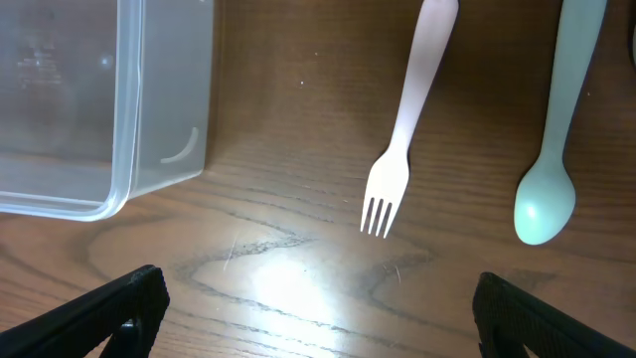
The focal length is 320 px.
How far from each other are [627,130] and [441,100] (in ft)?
0.36

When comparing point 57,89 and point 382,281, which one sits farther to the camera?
point 57,89

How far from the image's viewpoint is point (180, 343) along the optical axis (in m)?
0.26

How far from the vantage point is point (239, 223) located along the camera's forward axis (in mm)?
240

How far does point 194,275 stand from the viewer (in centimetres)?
25.0

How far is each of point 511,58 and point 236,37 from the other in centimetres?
18.1

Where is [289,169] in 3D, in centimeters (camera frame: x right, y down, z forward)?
(-1.8, -0.6, 22.9)

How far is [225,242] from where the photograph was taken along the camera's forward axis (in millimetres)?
243

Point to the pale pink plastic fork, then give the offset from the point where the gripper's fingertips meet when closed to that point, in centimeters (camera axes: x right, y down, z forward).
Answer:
[402,149], offset (5.8, -5.3, 11.9)

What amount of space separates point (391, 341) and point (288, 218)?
0.12 metres

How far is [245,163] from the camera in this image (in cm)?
23.4

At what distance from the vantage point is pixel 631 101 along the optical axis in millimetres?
191

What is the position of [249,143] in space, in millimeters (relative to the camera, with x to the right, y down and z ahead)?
(-47, -24, 232)

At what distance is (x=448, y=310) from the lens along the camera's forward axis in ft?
0.73

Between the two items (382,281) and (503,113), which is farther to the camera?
(382,281)

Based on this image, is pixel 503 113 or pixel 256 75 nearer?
pixel 503 113

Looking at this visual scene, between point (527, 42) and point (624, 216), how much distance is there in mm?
124

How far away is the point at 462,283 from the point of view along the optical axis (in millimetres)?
219
